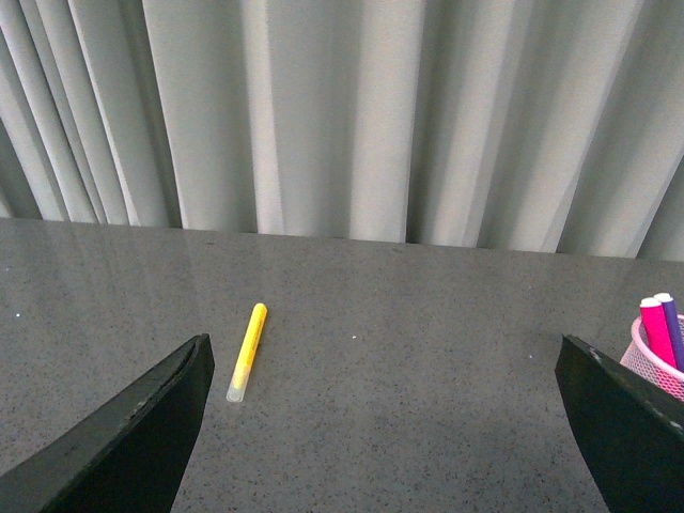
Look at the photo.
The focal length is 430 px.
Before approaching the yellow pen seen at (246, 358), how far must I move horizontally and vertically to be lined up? left 10.4 cm, down 22.8 cm
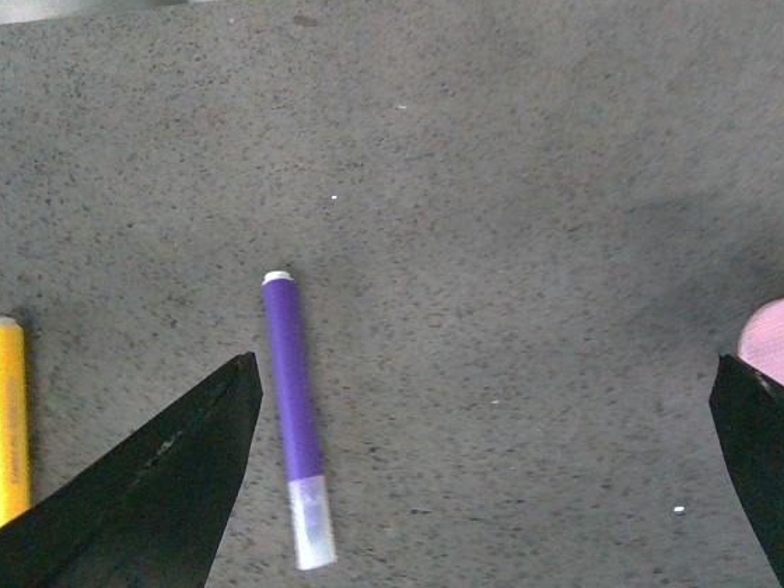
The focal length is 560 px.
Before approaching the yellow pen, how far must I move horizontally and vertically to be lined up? left 19.2 cm, down 9.4 cm
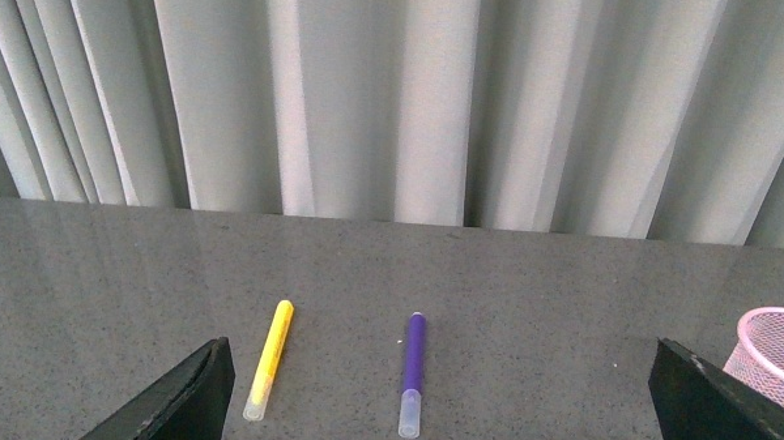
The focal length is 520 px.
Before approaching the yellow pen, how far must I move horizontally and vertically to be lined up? left 10.8 cm, down 23.0 cm
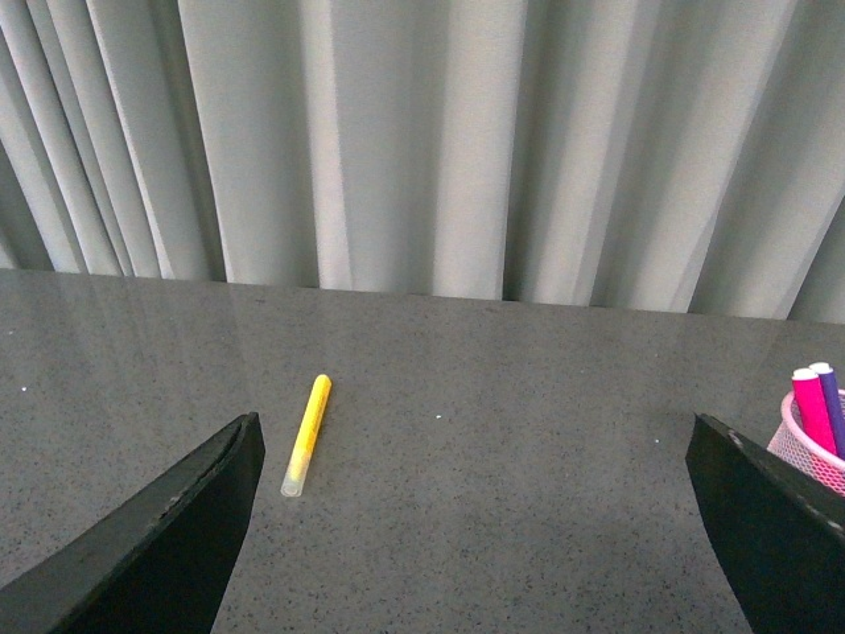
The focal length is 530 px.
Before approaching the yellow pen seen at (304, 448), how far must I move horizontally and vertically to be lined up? left 10.3 cm, down 22.8 cm
